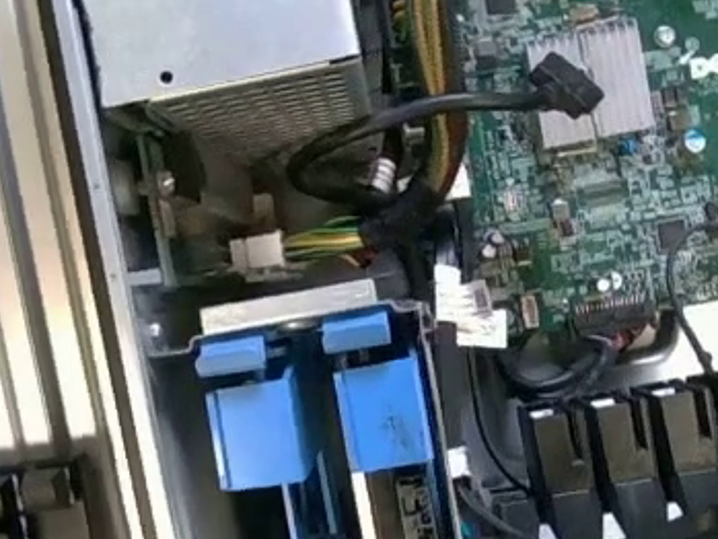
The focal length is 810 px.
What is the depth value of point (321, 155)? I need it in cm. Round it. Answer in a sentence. The z-distance from the camera to point (321, 155) is 27 cm.
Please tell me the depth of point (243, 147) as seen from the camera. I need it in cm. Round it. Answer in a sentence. Looking through the camera, point (243, 147) is about 27 cm away.
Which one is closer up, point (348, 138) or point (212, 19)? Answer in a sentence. Of point (348, 138) and point (212, 19), the lower depth value goes to point (212, 19).
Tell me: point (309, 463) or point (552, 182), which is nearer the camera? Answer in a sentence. Of point (309, 463) and point (552, 182), the lower depth value goes to point (309, 463).
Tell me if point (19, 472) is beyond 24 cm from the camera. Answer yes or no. Yes.
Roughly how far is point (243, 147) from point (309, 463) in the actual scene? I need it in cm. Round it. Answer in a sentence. Between point (243, 147) and point (309, 463), the distance is 11 cm.
